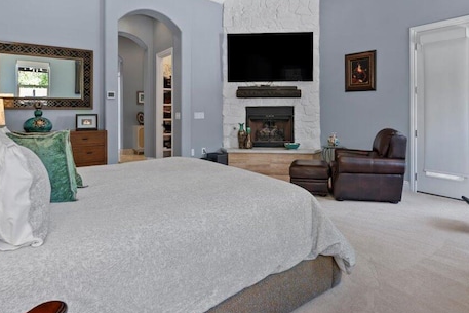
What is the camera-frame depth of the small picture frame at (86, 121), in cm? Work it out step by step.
Opposite edges: (75, 121), (98, 121)
True size across the line of sight ≈ 31.3 cm
Size in pixels = 98 − 75 = 23 px
Focal length ≈ 310 px
Depth = focal length × true size ÷ size in pixels = 310 × 31.3 ÷ 23 = 421.9 cm
